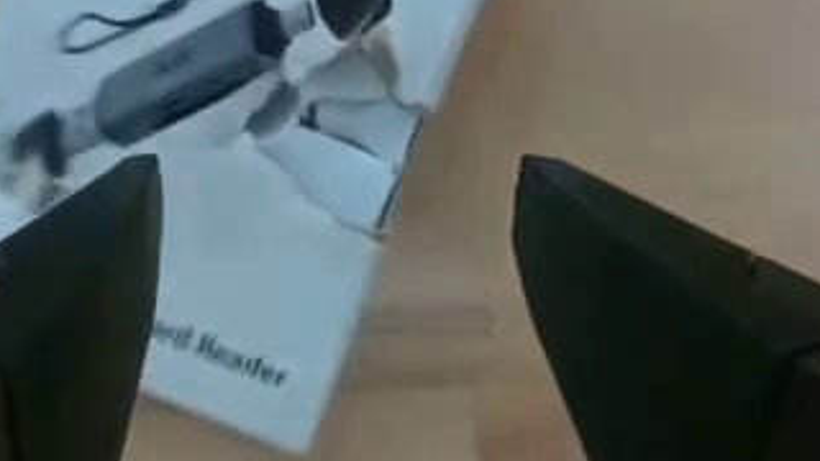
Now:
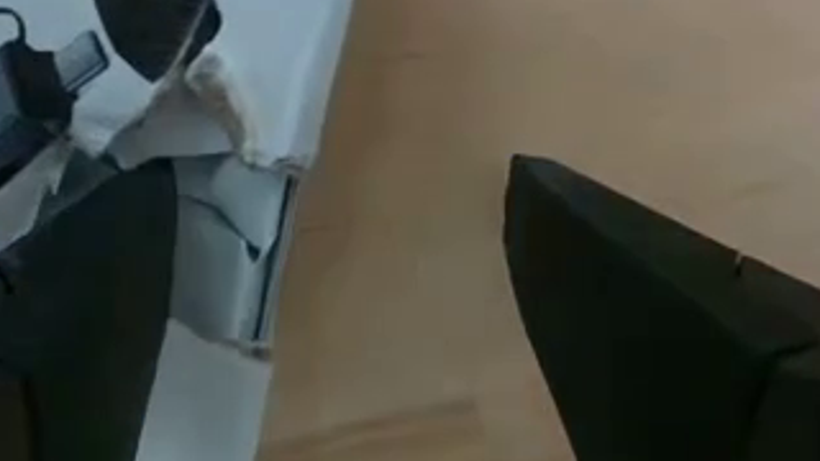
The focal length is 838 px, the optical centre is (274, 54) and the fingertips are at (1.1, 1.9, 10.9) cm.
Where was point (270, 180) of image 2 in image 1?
[408, 116]
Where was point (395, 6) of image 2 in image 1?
[508, 14]
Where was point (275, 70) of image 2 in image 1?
[422, 44]
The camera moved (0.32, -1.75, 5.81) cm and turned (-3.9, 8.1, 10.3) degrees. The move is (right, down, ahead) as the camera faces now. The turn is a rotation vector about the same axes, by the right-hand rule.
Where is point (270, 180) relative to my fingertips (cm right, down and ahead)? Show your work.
Same point in image 1: (408, 116)
Lens distortion: small
Without the rotation = (408, 116) rotated by (3.9, -8.1, -10.3) degrees = (293, 45)
Disparity in y = 45 - 180 = -135 px
Pixels from centre = 45 - 54 = -9 px
Depth = (focal length * move down - pixels from centre * move ahead) / disparity = (838 * (-1.75) - (-9) * 5.81) / (-135) = (-1466.5 - (-52.29)) / (-135) = -1414.21 / (-135) = 10.5 cm
Right of the camera = (x - centre x) * depth / focal length = (270 - 274) * 10.5 / 838 = -0.1 cm
Down from the camera = (y - centre y) * depth / focal length = (180 - 54) * 10.5 / 838 = 1.6 cm
From the fingertips = (right, down, depth) - fingertips = (-0.1, 1.6, 10.5) - (1.1, 1.9, 10.9) = (-1.2, -0.3, -0.4) cm
Is that point where the fingertips would close? yes
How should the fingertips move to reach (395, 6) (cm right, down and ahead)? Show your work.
Same point in image 1: (508, 14)
Lens distortion: small
Without the rotation = (508, 14) rotated by (3.9, -8.1, -10.3) degrees = (370, -71)
Disparity in y = -71 - 6 = -77 px
Pixels from centre = -71 - 54 = -125 px
Depth = (focal length * move down - pixels from centre * move ahead) / disparity = (838 * (-1.75) - (-125) * 5.81) / (-77) = (-1466.5 - (-726.25)) / (-77) = -740.25 / (-77) = 9.6 cm
Right of the camera = (x - centre x) * depth / focal length = (395 - 274) * 9.6 / 838 = 1.4 cm
Down from the camera = (y - centre y) * depth / focal length = (6 - 54) * 9.6 / 838 = -0.5 cm
From the fingertips = (right, down, depth) - fingertips = (1.4, -0.5, 9.6) - (1.1, 1.9, 10.9) = (0.3, -2.4, -1.3) cm
Is that point where the fingertips would close? no
